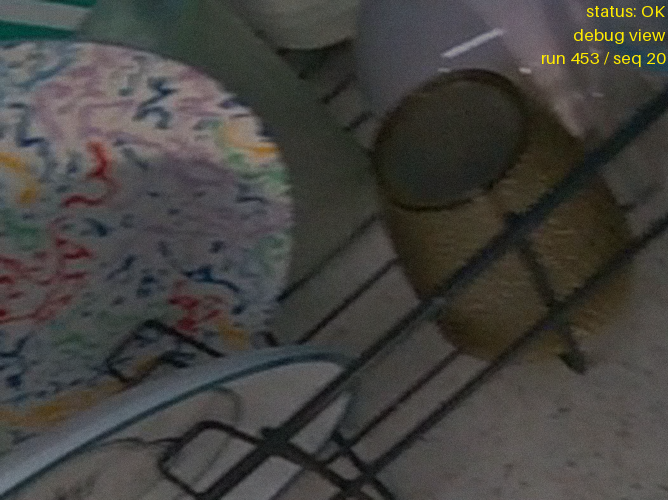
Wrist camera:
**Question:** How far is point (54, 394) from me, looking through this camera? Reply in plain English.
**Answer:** Point (54, 394) lies at roughly 347mm from the camera.

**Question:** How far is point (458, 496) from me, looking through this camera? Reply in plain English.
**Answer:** The estimated depth of point (458, 496) from the camera is 350mm.

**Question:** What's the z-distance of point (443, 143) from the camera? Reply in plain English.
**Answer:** The range from the camera to point (443, 143) is 300mm.

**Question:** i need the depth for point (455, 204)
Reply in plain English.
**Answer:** The distance from the camera to point (455, 204) is 287mm.

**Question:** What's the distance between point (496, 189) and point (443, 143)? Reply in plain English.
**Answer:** Point (496, 189) and point (443, 143) sit about 25mm from each other.

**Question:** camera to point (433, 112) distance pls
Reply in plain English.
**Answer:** From the lens, point (433, 112) is about 308mm away.

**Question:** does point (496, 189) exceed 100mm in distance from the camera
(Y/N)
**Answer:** Y

